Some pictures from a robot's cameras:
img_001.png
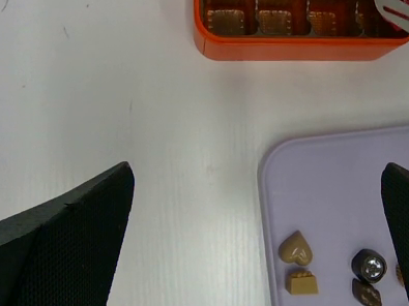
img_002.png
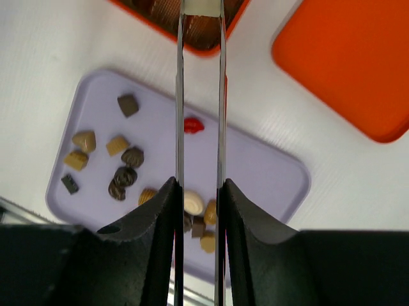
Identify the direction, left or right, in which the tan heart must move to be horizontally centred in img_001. left
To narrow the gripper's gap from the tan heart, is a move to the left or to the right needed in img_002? left
